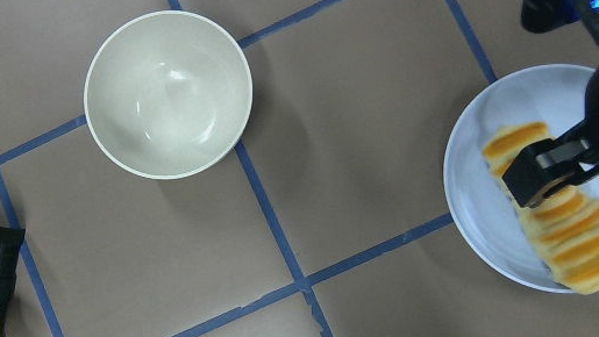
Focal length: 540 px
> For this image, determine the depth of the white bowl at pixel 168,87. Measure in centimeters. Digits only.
53.2
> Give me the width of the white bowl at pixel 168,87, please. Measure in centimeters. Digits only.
14.9
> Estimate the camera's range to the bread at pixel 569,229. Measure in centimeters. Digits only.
43.8
